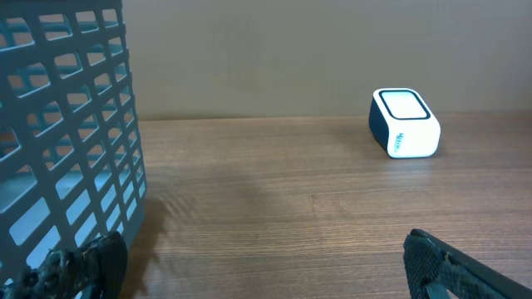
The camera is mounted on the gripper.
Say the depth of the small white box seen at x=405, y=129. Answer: roughly 0.439 m
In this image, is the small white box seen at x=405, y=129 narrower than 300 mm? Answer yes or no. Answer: yes
